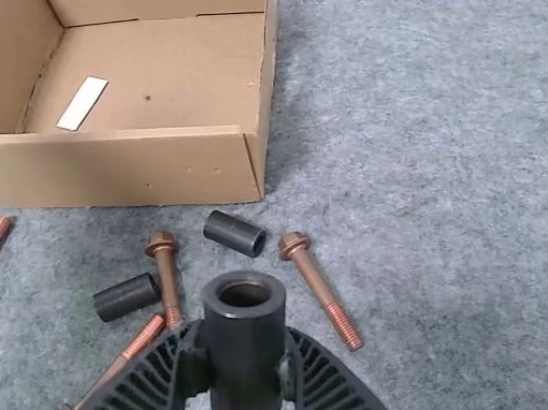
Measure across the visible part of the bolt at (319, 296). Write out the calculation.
Real size ~ 6.7 cm
Opposite edges: (288, 234), (342, 339)
Size in the image = sqrt((342 - 288)**2 + (339 - 234)**2) = 118 px
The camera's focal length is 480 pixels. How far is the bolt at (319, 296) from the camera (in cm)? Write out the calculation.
Depth = focal length * real size / size in the image = 480 * 6.7 / 118 = 27.3 cm
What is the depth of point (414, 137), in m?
0.319
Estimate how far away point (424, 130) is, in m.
0.321
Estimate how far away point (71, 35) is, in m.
0.406
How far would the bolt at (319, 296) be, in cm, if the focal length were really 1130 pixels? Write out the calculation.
Depth = focal length * real size / size in the image = 1130 * 6.7 / 118 = 64.2 cm
